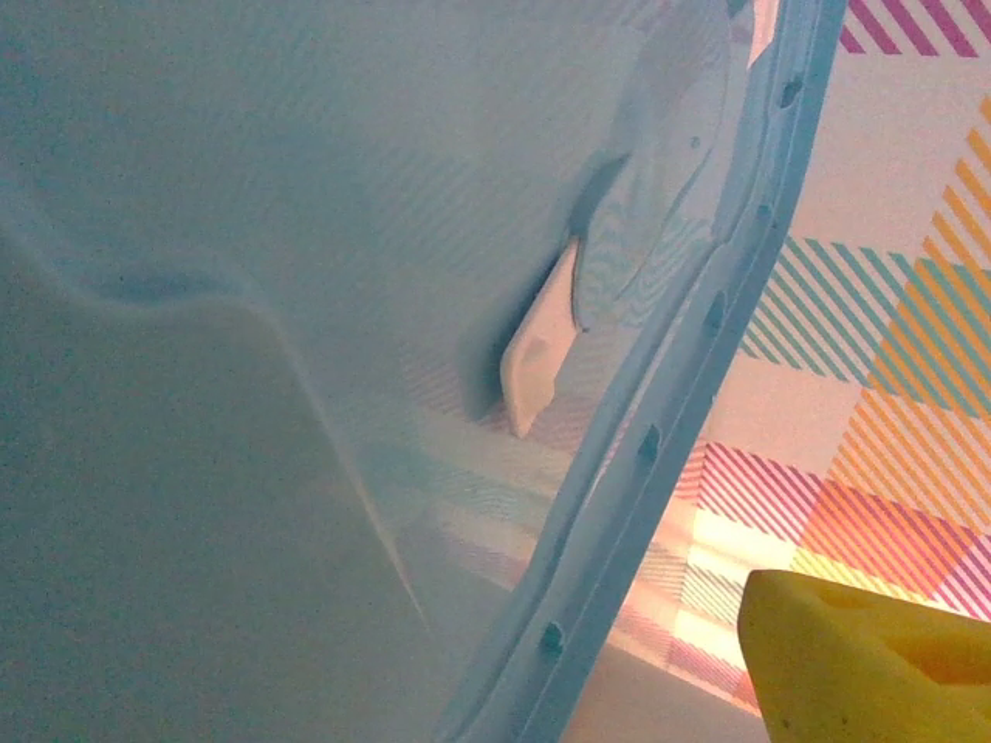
What left-right shift would put the TCP in line with the translucent lid seen at 312,389?
Answer: Left by 2.7cm
How far does the TCP still need to travel forward to reach the level of the translucent lid seen at 312,389?
Answer: 1.4cm
